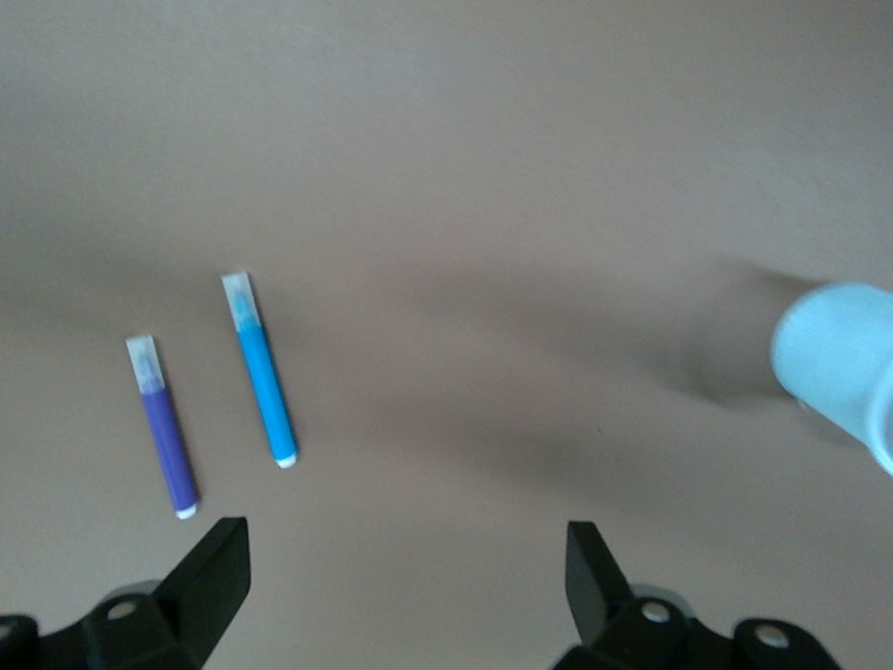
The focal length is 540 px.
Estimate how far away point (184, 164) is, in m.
0.316
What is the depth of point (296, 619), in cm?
41.7
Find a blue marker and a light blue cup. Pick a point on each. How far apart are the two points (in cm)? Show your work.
Blue marker: pixel (261, 370), depth: about 34.5 cm
Light blue cup: pixel (843, 365), depth: about 27.8 cm
Gap in the image plane: about 32.5 cm
Depth gap = 34.5 - 27.8 = 6.7 cm
Total distance = sqrt(gap in the image plane^2 + depth gap^2) = sqrt(32.5^2 + 6.7^2) = 33.2 cm
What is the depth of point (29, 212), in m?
0.326
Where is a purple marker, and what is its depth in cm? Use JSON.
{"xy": [163, 426], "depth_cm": 35.6}
